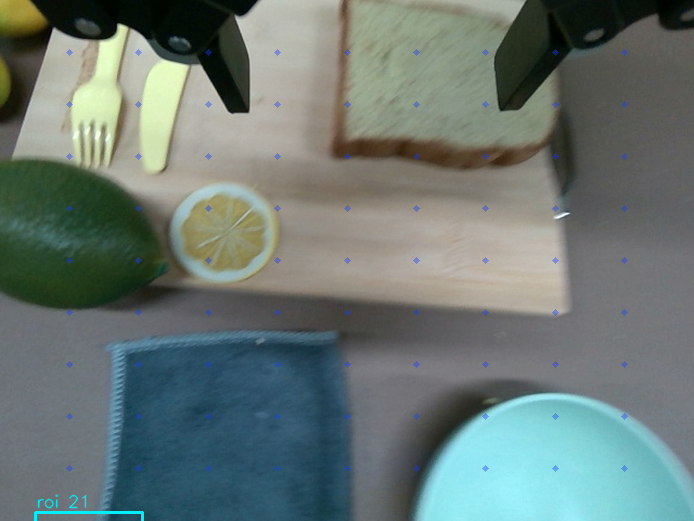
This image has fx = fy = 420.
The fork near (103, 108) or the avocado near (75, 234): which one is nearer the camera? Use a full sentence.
In the depth comparison of the fork near (103, 108) and the avocado near (75, 234), the closer one is the avocado.
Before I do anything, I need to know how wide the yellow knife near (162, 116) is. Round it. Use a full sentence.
Measured across, the yellow knife near (162, 116) comes to 0.02 m.
